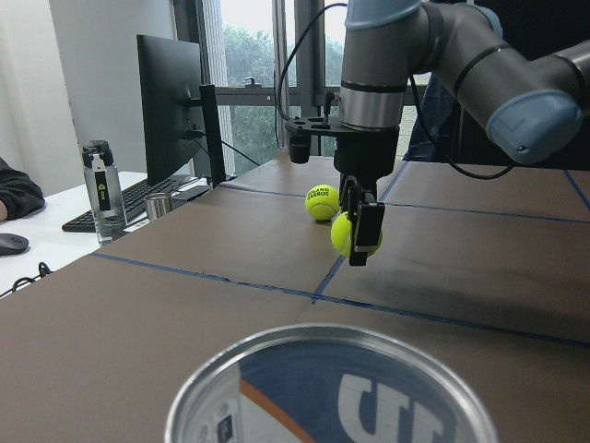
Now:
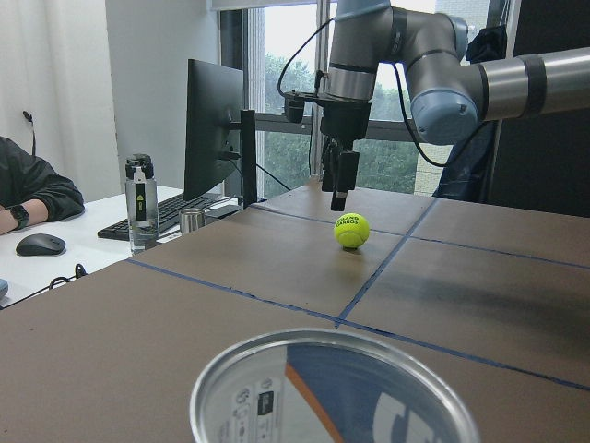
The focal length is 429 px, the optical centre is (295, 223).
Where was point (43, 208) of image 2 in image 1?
[2, 206]
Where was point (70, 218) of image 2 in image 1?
[31, 214]
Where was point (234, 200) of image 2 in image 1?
[203, 180]
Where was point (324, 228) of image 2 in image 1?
[296, 202]
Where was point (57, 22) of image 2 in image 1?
out of view
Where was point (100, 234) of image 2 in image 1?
[64, 228]
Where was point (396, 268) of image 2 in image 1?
hidden
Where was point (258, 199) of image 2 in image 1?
[227, 177]
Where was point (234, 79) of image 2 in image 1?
[190, 54]
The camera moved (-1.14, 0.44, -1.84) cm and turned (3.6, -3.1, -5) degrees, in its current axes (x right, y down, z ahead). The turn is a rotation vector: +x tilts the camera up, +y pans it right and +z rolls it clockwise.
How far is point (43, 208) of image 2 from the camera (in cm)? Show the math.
Same point in image 1: (2, 206)
Lens distortion: small
Without the rotation = (2, 206) rotated by (-3.6, 3.1, 5) degrees = (37, 209)
Disparity in x = 37 − 43 = -6 px, too small to triangulate
Estimated depth ≈ 122.4 cm
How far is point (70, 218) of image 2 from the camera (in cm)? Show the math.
Same point in image 1: (31, 214)
Lens distortion: small
Without the rotation = (31, 214) rotated by (-3.6, 3.1, 5) degrees = (63, 220)
Disparity in x = 63 − 70 = -7 px, too small to triangulate
Estimated depth ≈ 128.9 cm
